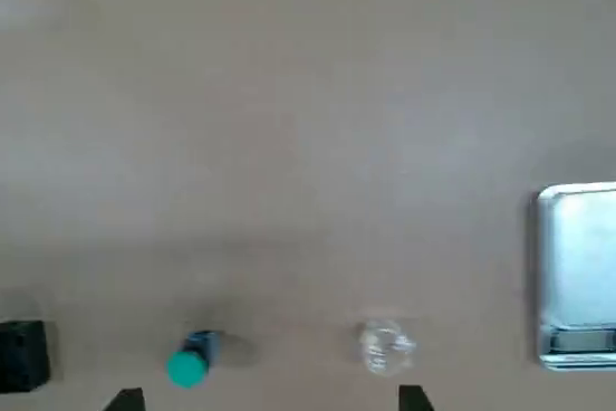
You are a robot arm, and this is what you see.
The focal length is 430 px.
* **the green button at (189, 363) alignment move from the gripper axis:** left by 10 cm and down by 10 cm
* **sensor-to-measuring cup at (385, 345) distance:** 50 cm
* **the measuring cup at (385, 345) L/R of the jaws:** right
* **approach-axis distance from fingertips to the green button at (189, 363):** 27 cm
